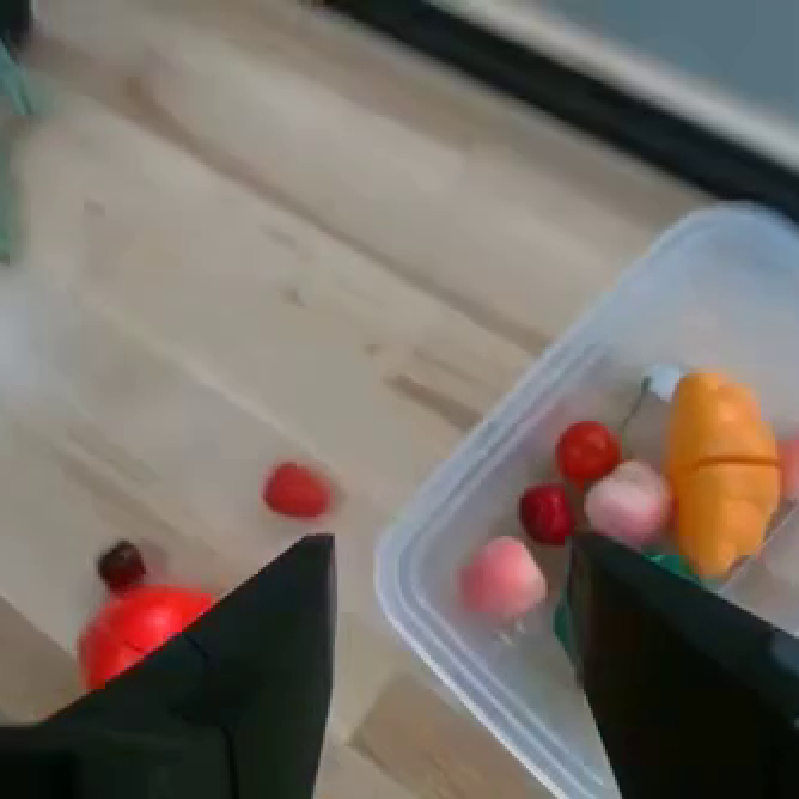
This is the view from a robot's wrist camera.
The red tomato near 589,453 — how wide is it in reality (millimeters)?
25 millimeters
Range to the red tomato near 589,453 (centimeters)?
29.7 centimeters
